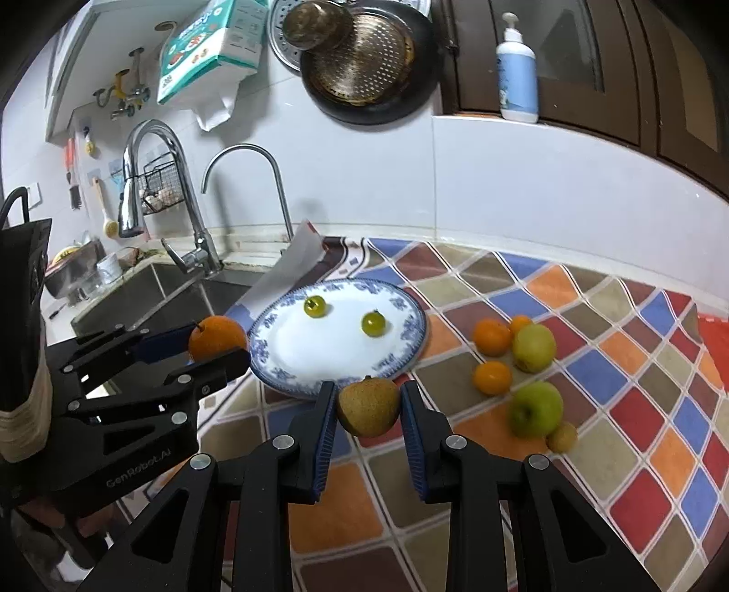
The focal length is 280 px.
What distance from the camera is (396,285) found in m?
0.42

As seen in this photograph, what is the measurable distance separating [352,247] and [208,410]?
0.35 meters

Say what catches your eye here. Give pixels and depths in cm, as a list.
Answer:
- brownish pear [370,405]: 10.5 cm
- green apple [536,409]: 18.1 cm

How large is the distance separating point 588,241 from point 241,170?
67.7 cm

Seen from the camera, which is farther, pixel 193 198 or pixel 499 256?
pixel 193 198

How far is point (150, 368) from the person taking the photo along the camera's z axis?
1.108ft

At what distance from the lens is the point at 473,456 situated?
6.7 cm

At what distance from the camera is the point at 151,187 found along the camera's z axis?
2.125ft

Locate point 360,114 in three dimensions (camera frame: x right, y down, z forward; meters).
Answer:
(-0.012, -0.297, 0.344)

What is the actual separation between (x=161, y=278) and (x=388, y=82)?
29.20 inches

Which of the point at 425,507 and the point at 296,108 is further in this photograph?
the point at 296,108

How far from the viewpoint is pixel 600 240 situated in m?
0.32

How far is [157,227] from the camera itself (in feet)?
2.58

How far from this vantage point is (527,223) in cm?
36.7

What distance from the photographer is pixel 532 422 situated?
0.593 feet

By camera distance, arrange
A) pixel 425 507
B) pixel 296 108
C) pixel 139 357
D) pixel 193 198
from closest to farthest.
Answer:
pixel 139 357 → pixel 425 507 → pixel 296 108 → pixel 193 198

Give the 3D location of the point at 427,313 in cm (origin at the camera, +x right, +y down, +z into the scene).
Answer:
(7.6, 0.0, 35.8)

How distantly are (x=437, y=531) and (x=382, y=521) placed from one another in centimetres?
4.1
